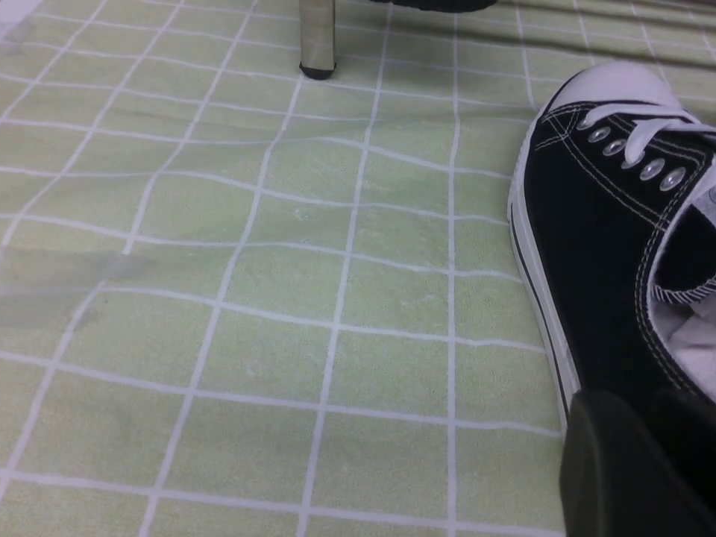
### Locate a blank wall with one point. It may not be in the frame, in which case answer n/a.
n/a

### Could you estimate how far the cloth at pixel (267,297) is from the camera? It may not be in the frame, in which case answer n/a.
About 28.6 cm from the camera.

### Could you estimate how far the shelf leg is from the camera? It may not be in the frame, in which case answer n/a.
About 42.3 cm from the camera.

### Tell me the distance from the viewpoint to the spot at pixel (559,156).
I'd estimate 30.2 cm.

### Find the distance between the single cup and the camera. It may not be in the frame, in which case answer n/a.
n/a

